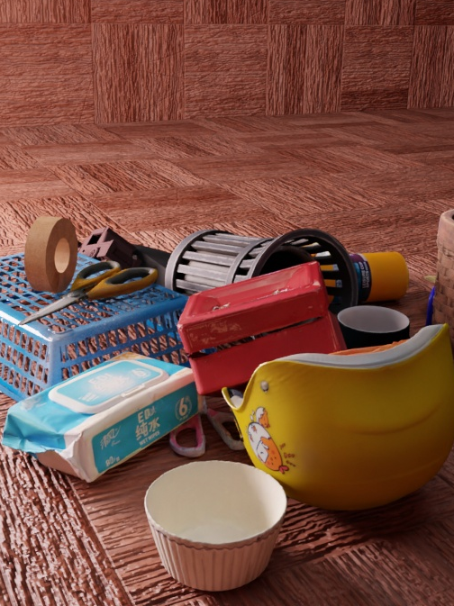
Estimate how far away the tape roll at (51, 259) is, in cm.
102.0
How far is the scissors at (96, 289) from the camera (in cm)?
99.9
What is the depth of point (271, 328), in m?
0.806
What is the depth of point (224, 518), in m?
0.649
